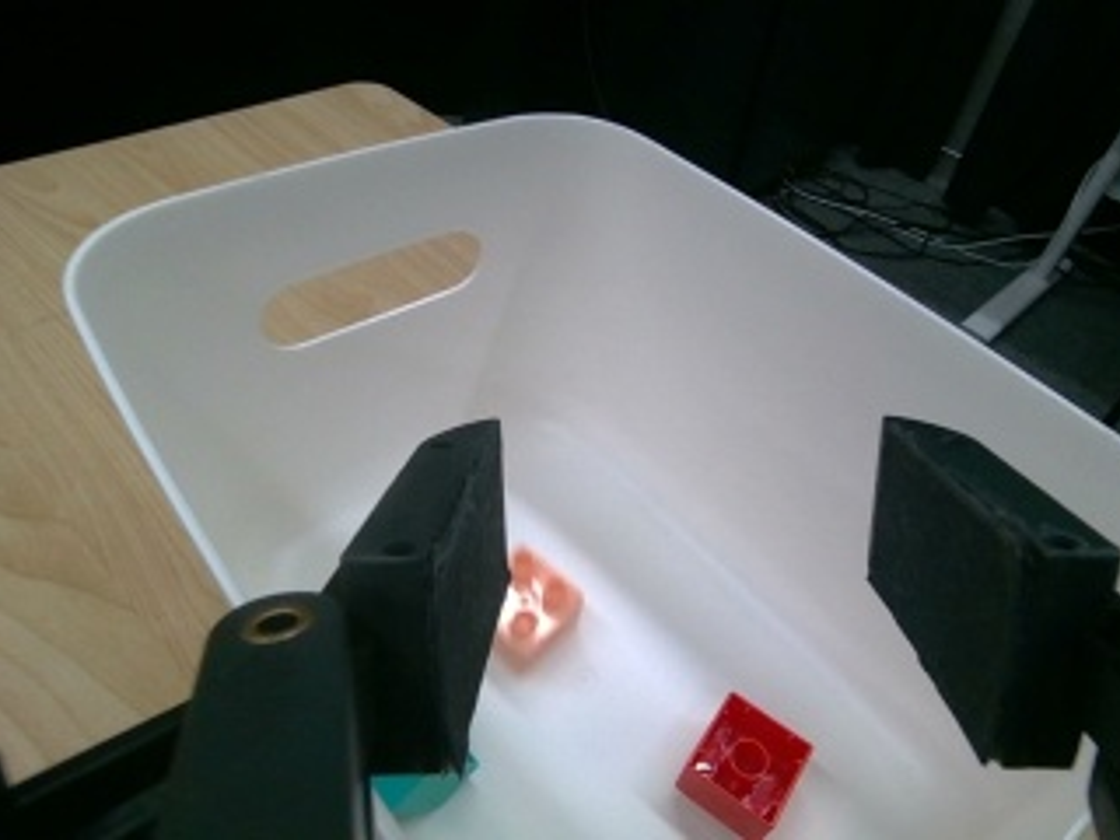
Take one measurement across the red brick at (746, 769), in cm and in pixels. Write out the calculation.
True span ~ 3.0 cm
Endpoints: (702, 742), (788, 796)
Span in pixels = sqrt((788 - 702)**2 + (796 - 742)**2) = 102 px
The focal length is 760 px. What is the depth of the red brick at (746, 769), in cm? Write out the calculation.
Distance from the camera = focal length * true span / span in pixels = 760 * 3.0 / 102 = 22.4 cm
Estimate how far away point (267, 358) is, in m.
0.243
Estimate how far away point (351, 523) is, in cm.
29.9
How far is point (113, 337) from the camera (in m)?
0.184
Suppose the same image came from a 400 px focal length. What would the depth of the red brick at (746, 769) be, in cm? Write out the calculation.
Distance from the camera = focal length * true span / span in pixels = 400 * 3.0 / 102 = 11.8 cm
